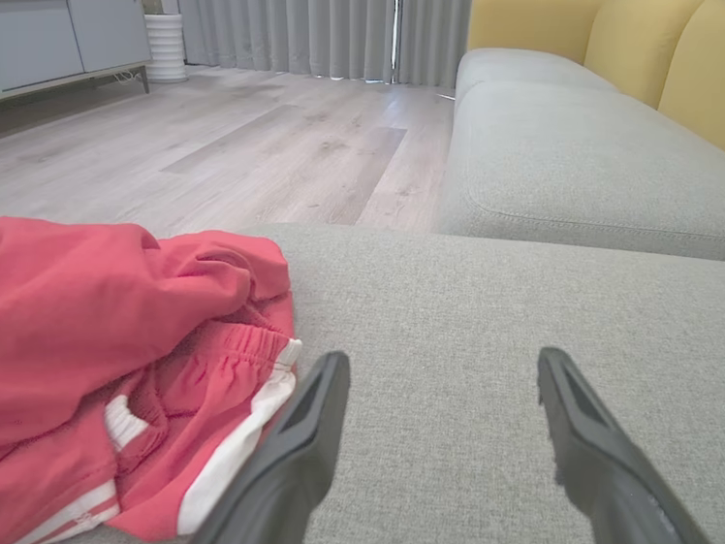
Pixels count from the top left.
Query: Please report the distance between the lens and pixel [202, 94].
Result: Roughly 293.7 cm.
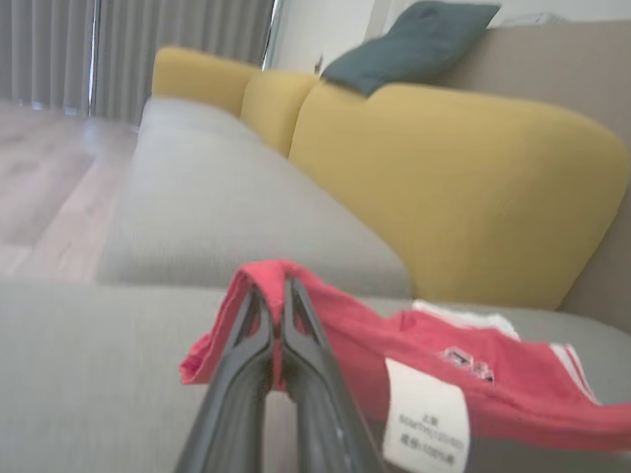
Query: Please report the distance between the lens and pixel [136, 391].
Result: Roughly 24.0 cm.
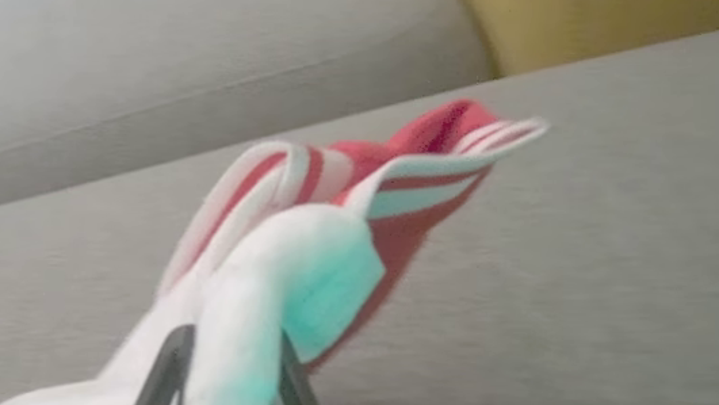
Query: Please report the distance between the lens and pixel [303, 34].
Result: Roughly 51.4 cm.
